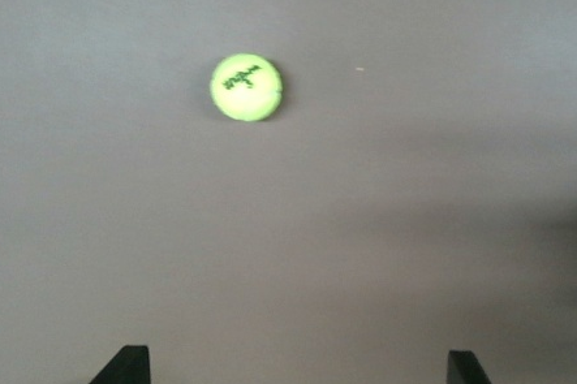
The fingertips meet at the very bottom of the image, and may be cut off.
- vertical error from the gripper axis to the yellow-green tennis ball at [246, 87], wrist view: Up: 13 cm
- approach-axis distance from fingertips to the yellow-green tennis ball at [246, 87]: 34 cm
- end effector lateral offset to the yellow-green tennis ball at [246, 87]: Left: 7 cm
